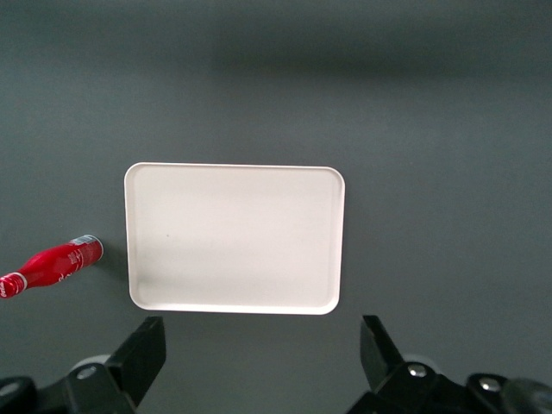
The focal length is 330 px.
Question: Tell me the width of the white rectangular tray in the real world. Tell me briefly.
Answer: I'd put it at 268 millimeters.

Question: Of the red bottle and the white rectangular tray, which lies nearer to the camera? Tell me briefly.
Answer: That would be the red bottle.

